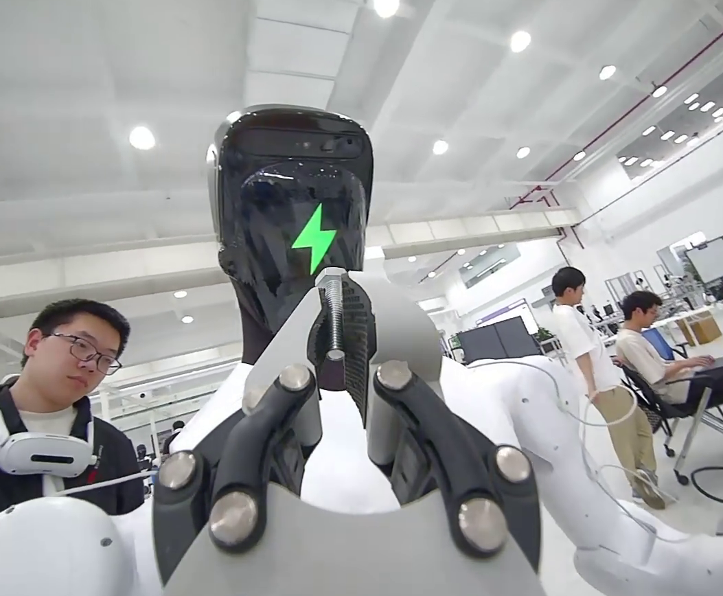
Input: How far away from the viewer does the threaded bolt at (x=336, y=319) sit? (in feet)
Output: 0.4 ft
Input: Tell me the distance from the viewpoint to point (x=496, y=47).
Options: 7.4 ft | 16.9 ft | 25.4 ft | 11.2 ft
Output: 11.2 ft
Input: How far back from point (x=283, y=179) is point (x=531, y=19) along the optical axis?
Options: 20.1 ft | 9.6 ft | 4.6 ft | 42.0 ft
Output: 9.6 ft
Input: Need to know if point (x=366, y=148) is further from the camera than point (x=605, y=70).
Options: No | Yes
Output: No
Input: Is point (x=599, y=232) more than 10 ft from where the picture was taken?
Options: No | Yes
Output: Yes
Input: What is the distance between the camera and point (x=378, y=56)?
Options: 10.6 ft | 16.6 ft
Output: 10.6 ft
